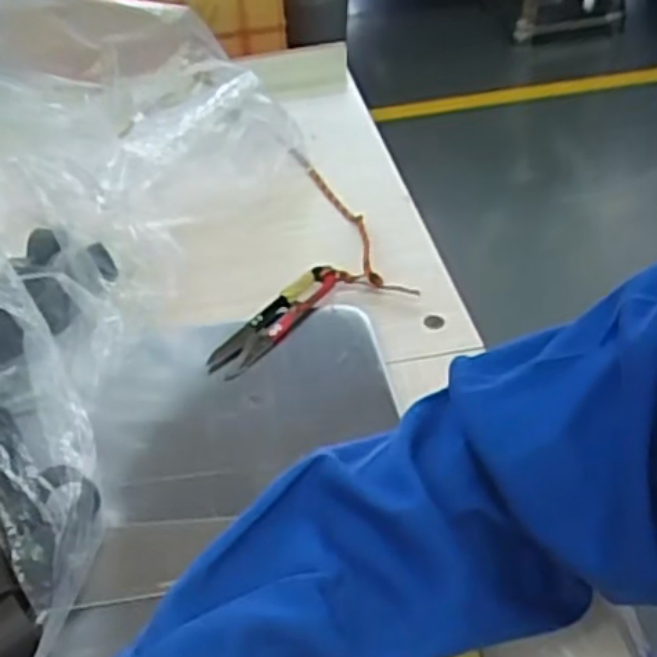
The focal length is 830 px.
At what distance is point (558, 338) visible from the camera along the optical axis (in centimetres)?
34.1

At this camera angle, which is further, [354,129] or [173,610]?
[354,129]

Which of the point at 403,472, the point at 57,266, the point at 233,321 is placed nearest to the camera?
the point at 403,472

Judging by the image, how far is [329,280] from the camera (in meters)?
0.522

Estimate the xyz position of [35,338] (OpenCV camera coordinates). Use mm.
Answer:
(-155, 5, 429)

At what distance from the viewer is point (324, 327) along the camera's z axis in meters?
0.497

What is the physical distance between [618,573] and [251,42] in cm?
206.1

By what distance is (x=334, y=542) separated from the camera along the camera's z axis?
308 mm

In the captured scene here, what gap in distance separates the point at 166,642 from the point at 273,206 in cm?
37.2

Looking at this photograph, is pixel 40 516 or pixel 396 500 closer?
pixel 396 500

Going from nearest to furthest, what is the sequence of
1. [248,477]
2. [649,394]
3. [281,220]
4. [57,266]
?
[649,394], [248,477], [57,266], [281,220]

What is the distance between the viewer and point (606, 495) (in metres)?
0.302

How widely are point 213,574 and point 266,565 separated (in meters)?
0.020

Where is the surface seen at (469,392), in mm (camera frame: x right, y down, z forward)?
(57, 26, 345)

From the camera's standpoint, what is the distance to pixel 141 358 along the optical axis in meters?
0.493

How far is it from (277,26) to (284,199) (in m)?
1.761

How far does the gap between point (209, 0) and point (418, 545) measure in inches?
77.04

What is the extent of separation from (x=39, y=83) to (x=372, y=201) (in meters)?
0.238

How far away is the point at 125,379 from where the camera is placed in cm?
49.2

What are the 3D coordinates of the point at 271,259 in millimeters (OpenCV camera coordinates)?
(-39, -47, 568)

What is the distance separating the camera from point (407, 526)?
1.007ft

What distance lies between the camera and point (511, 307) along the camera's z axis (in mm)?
1862

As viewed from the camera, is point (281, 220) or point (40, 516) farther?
point (281, 220)
